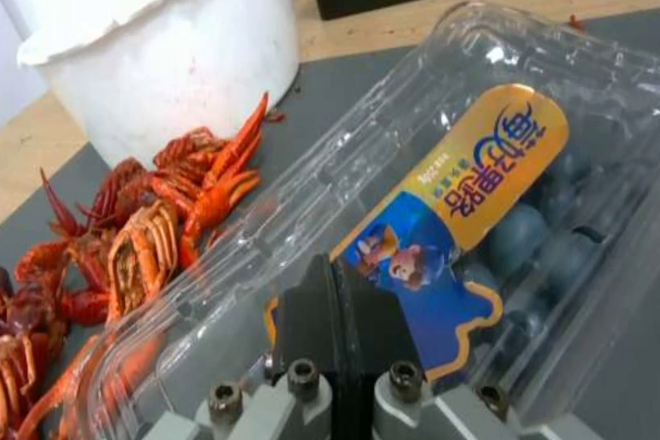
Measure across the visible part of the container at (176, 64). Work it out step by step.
Real size ≈ 18.7 cm
Edge pixels: (40, 71), (298, 59)
Apparent size = √((298 - 40)² + (71 - 59)²) = 258 px
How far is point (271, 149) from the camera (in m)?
0.279
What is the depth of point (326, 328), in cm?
10.6
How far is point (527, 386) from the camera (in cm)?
12.5
